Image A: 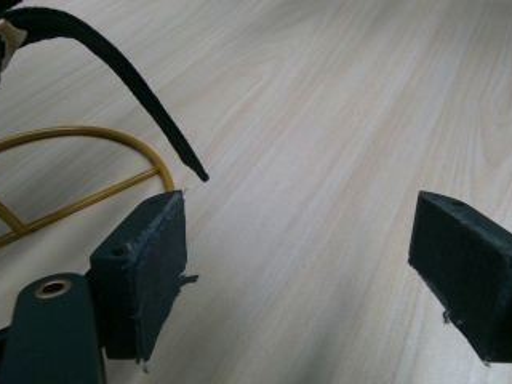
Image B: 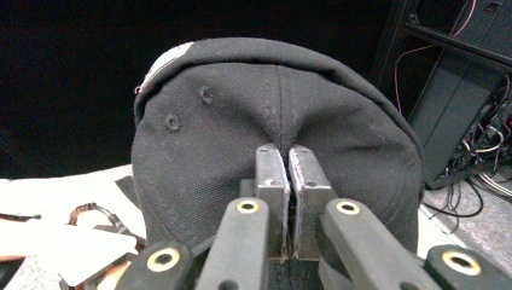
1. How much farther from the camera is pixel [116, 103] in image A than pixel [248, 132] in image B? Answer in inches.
5.2 inches
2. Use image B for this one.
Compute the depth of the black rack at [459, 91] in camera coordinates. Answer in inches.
43.3 inches
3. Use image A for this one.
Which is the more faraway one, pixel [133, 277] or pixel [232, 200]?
pixel [232, 200]
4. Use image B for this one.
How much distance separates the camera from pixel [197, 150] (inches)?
4.8 inches
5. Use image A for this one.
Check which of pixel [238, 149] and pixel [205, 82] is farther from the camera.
pixel [205, 82]
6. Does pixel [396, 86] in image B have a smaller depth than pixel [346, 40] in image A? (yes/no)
no
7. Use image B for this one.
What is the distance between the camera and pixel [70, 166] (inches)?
45.3 inches
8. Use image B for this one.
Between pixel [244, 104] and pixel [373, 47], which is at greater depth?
pixel [373, 47]
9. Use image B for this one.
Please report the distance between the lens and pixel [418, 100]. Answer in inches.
49.4 inches
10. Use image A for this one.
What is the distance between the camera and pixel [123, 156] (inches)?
8.4 inches
